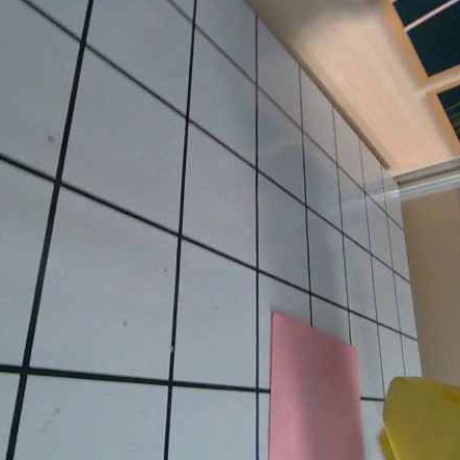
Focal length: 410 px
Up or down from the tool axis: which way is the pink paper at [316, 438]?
Down.
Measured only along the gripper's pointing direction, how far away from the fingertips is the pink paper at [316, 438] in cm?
19.4 cm.
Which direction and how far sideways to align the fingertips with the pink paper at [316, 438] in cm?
13.0 cm to the right.
